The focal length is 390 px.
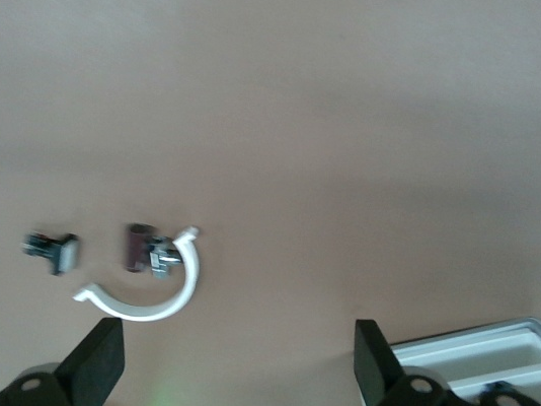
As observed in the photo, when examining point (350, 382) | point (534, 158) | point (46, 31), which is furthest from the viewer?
point (350, 382)

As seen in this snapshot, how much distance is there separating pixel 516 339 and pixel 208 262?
47.5cm

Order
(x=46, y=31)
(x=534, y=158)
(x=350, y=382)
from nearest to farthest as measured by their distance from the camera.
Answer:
(x=46, y=31) → (x=534, y=158) → (x=350, y=382)

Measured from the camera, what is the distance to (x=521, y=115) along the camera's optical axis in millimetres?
497

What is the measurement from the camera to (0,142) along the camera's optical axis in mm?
488

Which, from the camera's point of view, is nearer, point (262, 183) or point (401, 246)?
point (262, 183)

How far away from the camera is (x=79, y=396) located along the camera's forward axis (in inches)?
4.62

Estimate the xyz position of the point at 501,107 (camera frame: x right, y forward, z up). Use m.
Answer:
(0.291, 0.493, 0.121)

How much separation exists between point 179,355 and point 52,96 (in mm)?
415

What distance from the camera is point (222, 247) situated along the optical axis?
0.550 metres

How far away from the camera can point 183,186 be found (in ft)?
1.696

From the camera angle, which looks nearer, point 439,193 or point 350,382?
point 439,193

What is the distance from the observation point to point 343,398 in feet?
2.160

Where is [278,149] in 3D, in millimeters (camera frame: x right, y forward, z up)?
(10, 503, 68)

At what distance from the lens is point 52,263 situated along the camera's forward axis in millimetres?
518

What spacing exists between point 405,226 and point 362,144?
0.446ft

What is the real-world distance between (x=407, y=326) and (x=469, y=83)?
0.362 metres

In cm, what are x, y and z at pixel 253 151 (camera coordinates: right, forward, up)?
(-2.2, 50.3, 6.6)

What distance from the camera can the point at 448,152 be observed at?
0.512 m

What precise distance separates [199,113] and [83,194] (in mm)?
191

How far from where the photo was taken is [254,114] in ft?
1.595

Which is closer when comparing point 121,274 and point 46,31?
point 46,31

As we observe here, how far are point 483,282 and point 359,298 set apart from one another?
0.610 feet
